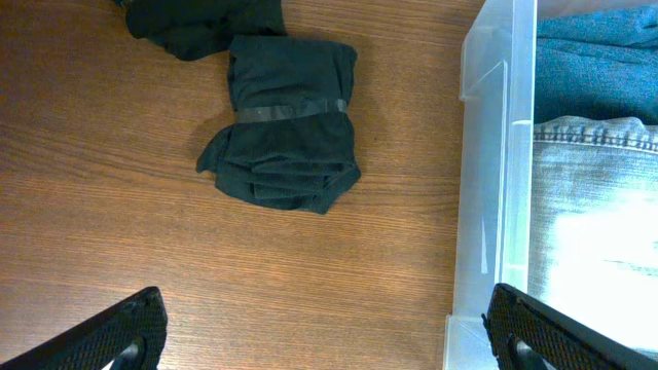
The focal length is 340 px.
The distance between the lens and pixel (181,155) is 0.32 metres.
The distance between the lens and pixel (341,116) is 0.29 metres.
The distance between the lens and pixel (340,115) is 0.29 metres.
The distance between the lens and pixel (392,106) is 0.33 metres.
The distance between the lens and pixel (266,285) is 0.31 metres.
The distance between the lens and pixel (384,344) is 0.31 metres.
